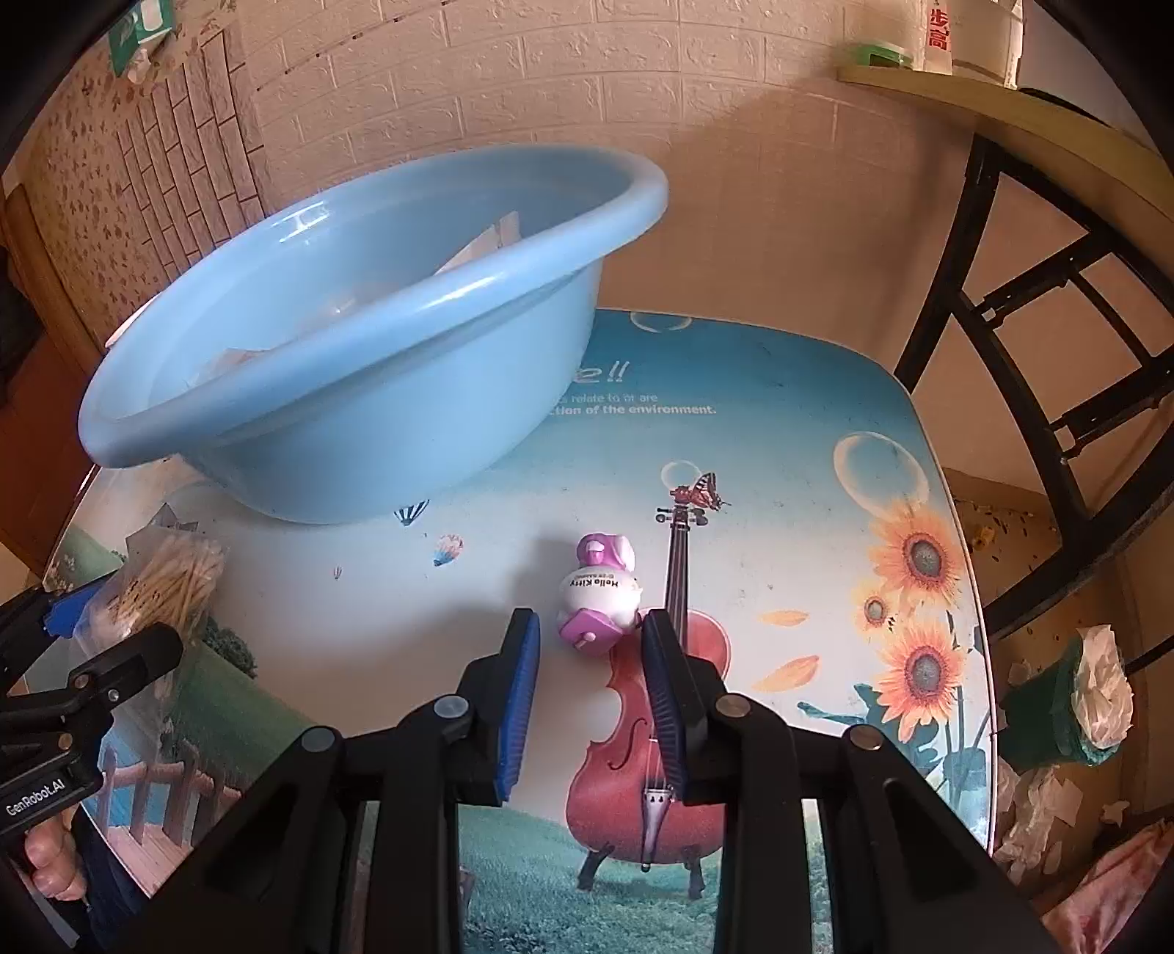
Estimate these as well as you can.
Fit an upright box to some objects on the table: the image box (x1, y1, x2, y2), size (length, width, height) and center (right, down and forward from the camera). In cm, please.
- Hello Kitty toy: [558, 534, 642, 655], [3.4, 2.1, 2.0], [0.4, 3.5, 12.6] cm

